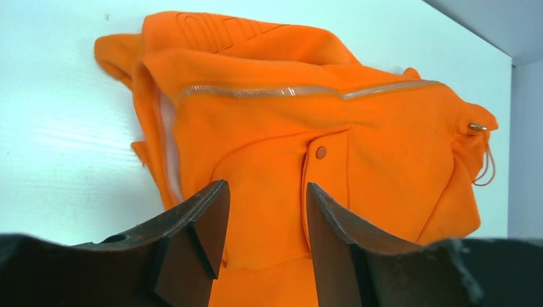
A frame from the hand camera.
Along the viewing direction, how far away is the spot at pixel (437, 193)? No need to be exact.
Measured from the camera, the spot at pixel (437, 193) is 45 cm away.
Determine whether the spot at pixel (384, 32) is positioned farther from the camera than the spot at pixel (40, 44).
yes
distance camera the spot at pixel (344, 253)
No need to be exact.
The spot at pixel (344, 253) lies at roughly 6 cm from the camera.
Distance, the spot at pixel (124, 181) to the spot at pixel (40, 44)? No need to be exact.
Straight-line distance, the spot at pixel (124, 181) to the spot at pixel (40, 44): 15 cm.
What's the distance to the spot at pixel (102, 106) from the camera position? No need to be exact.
Along the camera's viewing axis, the spot at pixel (102, 106) is 29 cm out.
